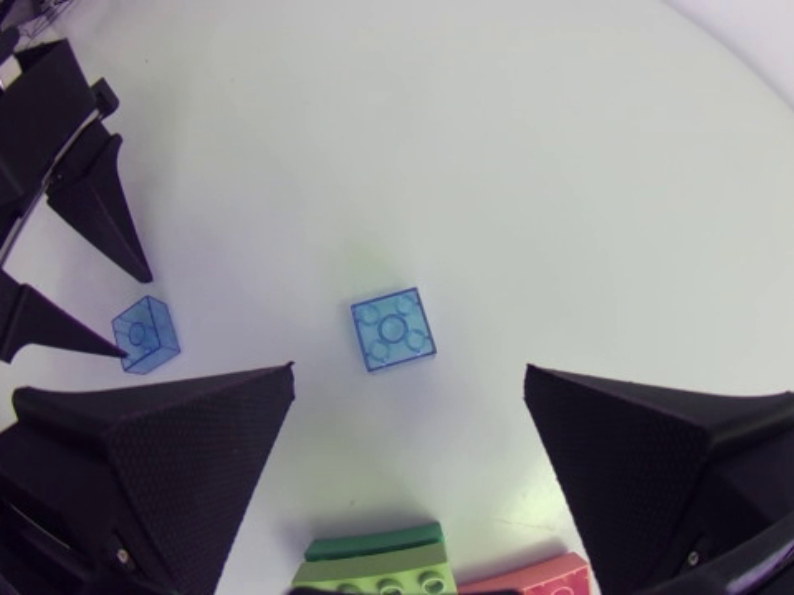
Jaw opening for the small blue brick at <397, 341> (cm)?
3.0 cm
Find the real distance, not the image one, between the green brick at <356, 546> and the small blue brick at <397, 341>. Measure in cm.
9.8 cm
